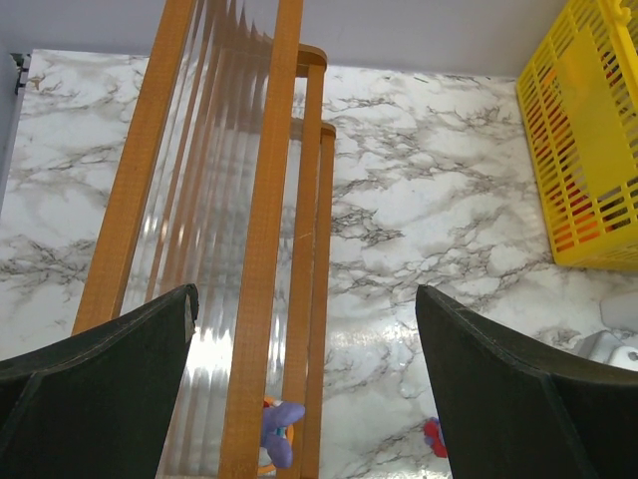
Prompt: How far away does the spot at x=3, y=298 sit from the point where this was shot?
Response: 47 cm.

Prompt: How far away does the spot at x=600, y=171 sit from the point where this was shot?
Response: 53 cm.

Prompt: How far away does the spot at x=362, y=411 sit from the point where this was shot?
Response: 50 cm.

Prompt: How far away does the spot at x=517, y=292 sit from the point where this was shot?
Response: 60 cm.

